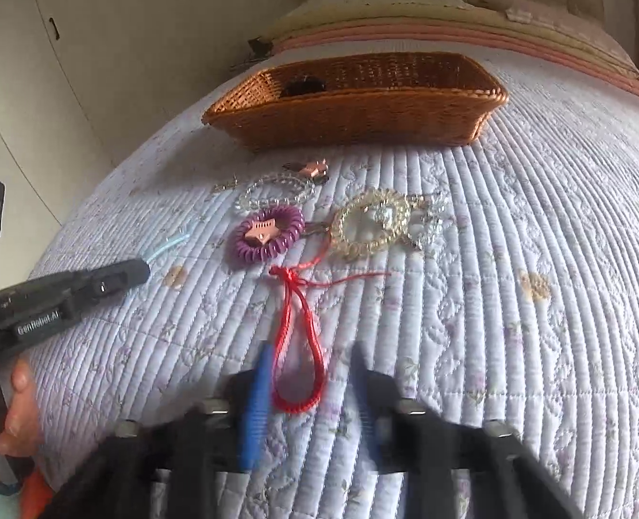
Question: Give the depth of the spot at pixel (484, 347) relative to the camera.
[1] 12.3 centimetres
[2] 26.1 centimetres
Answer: 1

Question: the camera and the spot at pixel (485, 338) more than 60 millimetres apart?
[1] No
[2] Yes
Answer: 2

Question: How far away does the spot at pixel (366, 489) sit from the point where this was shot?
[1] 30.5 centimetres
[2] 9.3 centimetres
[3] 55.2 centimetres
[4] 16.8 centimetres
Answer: 2

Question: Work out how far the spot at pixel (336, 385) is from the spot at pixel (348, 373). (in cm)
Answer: 0.8 centimetres.

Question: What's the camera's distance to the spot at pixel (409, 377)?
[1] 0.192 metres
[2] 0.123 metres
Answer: 2

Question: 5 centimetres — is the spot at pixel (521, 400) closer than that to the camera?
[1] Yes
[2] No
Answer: 2

